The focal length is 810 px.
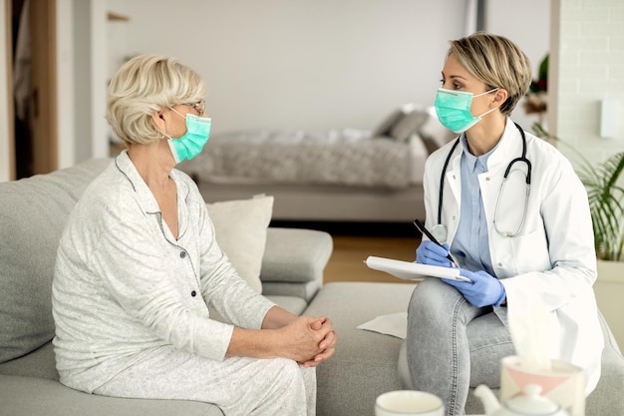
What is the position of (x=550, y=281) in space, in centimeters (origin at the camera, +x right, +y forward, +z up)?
(60, 203, -18)

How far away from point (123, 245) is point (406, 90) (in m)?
7.88

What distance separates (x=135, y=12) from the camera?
9.74 metres

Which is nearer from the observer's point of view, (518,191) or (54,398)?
(54,398)

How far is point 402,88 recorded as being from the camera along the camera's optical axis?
938 centimetres

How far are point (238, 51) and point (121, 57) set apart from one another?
1.38 meters

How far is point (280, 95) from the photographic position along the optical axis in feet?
31.6

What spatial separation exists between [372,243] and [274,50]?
409 cm

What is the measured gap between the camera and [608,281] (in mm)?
3131

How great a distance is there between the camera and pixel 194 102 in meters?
1.96

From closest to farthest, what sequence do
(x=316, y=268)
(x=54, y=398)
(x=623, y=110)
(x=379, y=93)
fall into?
(x=54, y=398) < (x=316, y=268) < (x=623, y=110) < (x=379, y=93)

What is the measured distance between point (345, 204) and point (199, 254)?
4471mm

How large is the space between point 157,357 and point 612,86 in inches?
97.5

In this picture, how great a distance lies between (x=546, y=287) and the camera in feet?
6.63

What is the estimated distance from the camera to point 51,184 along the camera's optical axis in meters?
2.45

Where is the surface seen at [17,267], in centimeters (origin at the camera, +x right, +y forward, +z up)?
(-75, 206, -15)

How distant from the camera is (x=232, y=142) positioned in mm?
6773

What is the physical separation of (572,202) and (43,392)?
4.46ft

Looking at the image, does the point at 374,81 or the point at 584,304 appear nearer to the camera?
the point at 584,304

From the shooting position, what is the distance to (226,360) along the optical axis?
6.06 feet

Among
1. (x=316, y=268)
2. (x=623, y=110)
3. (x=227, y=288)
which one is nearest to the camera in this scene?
(x=227, y=288)

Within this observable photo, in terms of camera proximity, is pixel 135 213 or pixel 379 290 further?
pixel 379 290

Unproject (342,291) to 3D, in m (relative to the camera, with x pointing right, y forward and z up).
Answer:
(0.11, 2.97, -0.31)
